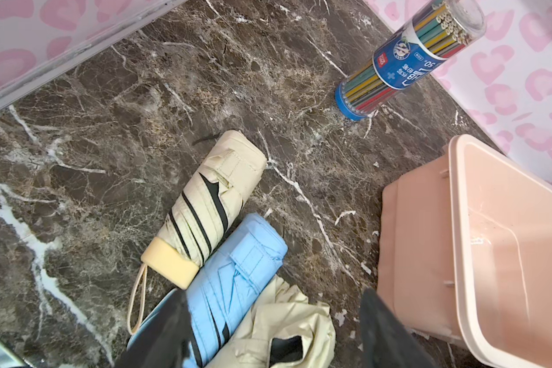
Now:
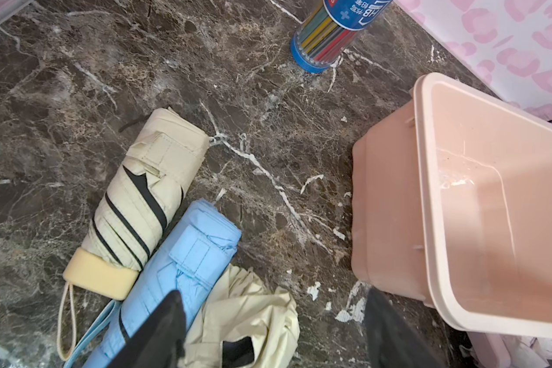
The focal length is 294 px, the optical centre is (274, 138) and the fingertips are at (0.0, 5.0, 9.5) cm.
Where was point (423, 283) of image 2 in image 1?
[452, 316]
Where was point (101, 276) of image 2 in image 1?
[172, 264]
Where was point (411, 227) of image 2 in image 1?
[441, 264]
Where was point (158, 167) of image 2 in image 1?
[228, 178]
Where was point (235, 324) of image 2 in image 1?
[283, 326]
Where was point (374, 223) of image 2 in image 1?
[402, 262]
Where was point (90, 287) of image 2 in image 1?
[162, 272]
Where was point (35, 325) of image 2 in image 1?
[109, 299]
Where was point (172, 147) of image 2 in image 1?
[240, 164]
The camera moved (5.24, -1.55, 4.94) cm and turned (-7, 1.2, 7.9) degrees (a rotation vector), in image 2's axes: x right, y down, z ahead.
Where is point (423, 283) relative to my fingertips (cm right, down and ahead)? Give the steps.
Same point in image 1: (452, 316)
Lens distortion: small, but non-square pixels can throw off triangulation
Depth by eye: about 23.8 cm
Right of the camera: about 12.2 cm
Down from the camera: about 11.1 cm
From the fingertips = (right, down, depth) - fingertips = (12.2, 11.1, 23.8) - (0.0, 5.0, 9.5) = (12.2, 6.1, 14.3) cm
If I closed now, would that point be between the fingertips? no
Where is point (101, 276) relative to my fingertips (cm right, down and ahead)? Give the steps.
Same point in image 1: (172, 264)
Lens distortion: small
Without the rotation = (172, 264) rotated by (7, -1.2, -7.9) degrees = (185, 237)
Disparity in x = 185 - 101 = 84 px
Pixels from centre = 185 - 274 = -89 px
Depth = (focal length * move right - pixels from centre * move ahead) / disparity = (294 * 5.24 - (-89) * 4.94) / 84 = (1540.56 - (-439.66)) / 84 = 1980.22 / 84 = 23.6 cm
Right of the camera: about -13.9 cm
Down from the camera: about 10.4 cm
From the fingertips = (right, down, depth) - fingertips = (-13.9, 10.4, 23.6) - (0.0, 5.0, 9.5) = (-13.9, 5.4, 14.1) cm
If I closed now, would that point be between the fingertips? no
